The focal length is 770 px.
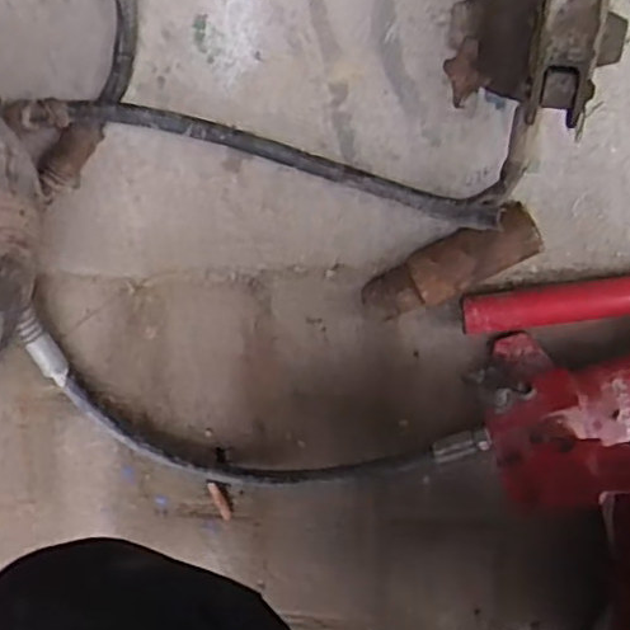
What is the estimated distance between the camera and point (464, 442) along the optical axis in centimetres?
59.6

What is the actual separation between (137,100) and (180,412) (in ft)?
0.830

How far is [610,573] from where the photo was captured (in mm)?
576

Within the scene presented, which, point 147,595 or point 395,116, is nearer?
point 147,595

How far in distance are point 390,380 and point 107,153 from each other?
0.934 ft

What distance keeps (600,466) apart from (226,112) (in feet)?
1.180

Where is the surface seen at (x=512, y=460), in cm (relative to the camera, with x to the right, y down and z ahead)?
(13.3, 9.8, 51.8)

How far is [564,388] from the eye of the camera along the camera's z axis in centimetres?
55.8

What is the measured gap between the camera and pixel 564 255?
592 millimetres

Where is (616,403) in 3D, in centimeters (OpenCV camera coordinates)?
(21.3, 6.2, 53.8)

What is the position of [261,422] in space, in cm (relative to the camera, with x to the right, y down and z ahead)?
(-4.4, 8.9, 65.1)

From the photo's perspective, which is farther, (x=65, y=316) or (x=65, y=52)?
(x=65, y=316)

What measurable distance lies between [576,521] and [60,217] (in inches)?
18.52

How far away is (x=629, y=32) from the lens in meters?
0.524

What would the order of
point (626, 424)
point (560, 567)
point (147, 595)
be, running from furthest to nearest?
1. point (560, 567)
2. point (626, 424)
3. point (147, 595)

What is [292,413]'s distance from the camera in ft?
2.114

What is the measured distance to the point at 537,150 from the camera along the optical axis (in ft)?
1.863

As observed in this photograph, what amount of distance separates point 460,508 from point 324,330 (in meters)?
0.182

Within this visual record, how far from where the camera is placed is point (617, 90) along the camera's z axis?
542 millimetres

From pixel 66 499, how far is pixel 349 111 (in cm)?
40.8

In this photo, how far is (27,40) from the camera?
569 mm

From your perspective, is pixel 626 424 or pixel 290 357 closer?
pixel 626 424

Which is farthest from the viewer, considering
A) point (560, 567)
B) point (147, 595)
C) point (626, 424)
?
point (560, 567)
